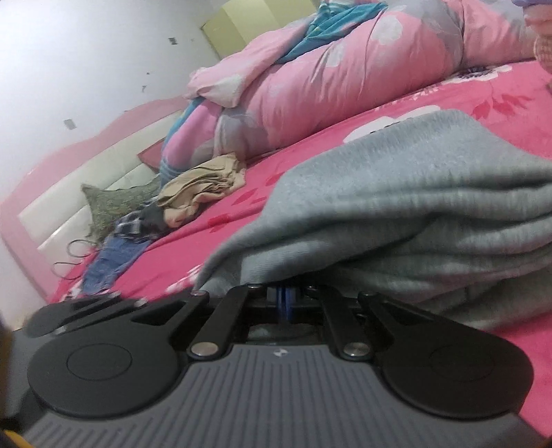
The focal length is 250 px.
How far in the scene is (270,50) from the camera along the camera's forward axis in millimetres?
654

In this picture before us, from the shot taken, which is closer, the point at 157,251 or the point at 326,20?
the point at 157,251

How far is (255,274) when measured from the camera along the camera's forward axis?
106 mm

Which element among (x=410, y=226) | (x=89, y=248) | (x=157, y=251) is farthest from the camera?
(x=89, y=248)

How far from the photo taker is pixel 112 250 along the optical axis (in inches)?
21.94

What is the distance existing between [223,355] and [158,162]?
1.51 metres

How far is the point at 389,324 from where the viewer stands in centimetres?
6.6

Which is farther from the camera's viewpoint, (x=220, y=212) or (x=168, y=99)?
(x=168, y=99)

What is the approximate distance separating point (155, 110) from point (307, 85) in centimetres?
135.2

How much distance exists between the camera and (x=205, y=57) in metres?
2.04

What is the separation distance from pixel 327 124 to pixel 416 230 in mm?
569

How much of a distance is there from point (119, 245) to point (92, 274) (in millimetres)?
111

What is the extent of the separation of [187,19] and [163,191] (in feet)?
7.70

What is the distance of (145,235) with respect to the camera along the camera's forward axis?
600 millimetres

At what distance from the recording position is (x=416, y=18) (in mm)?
446

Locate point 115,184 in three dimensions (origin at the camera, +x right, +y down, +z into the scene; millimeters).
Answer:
(-890, -150, 1185)

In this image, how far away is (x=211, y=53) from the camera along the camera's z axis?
6.924ft

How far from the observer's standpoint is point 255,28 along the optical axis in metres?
1.86

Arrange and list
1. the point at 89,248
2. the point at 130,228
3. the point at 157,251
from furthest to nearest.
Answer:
the point at 89,248, the point at 130,228, the point at 157,251

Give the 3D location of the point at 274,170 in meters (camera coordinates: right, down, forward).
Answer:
(-0.014, -0.092, 0.568)

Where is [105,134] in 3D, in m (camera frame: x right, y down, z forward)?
(-1.036, -0.455, 1.218)

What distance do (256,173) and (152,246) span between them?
30.5cm

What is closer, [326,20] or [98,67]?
[326,20]
